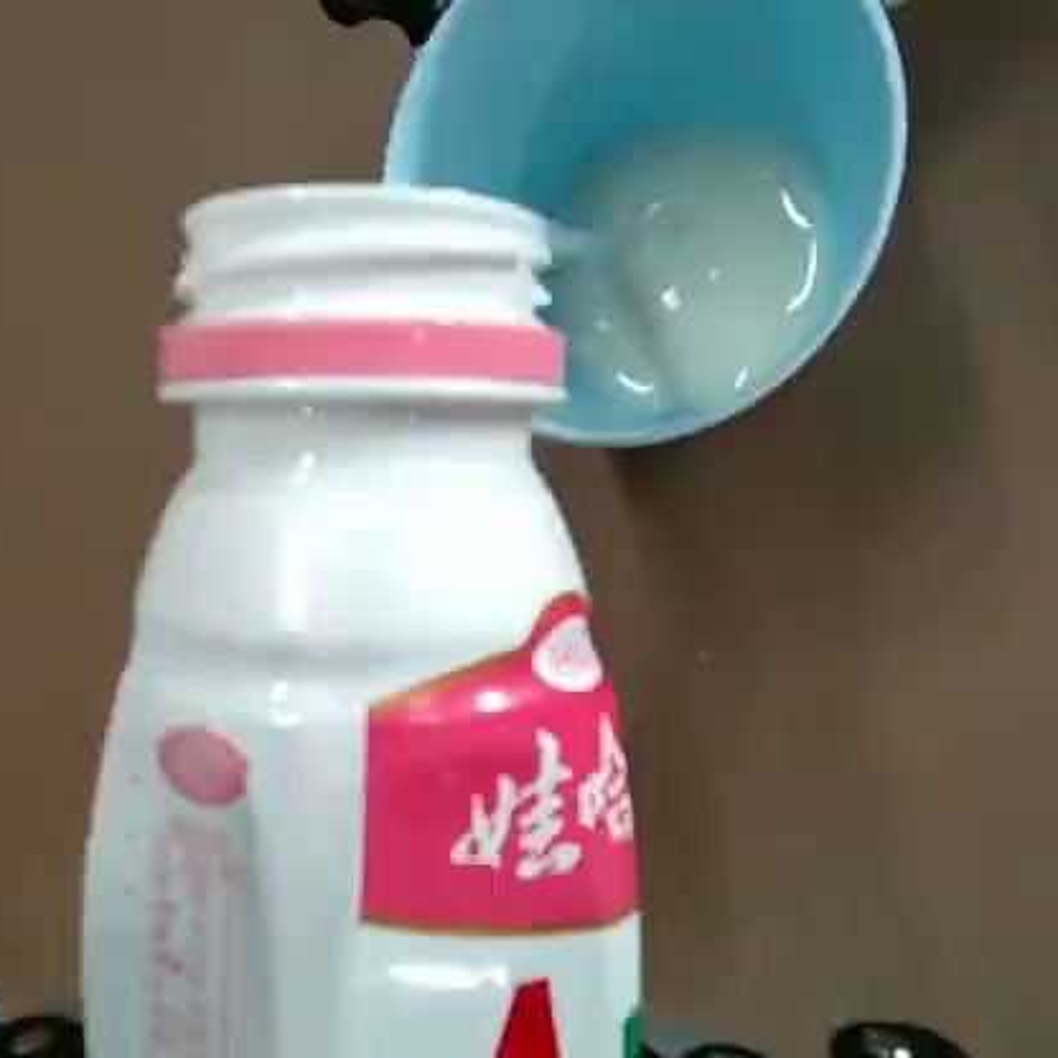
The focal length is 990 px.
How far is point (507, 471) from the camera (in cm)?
9.3
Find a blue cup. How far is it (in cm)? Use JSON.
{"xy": [525, 90], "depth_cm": 17.1}
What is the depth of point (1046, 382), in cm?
19.6
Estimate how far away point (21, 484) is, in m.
0.296
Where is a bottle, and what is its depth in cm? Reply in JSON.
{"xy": [362, 947], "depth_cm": 8.4}
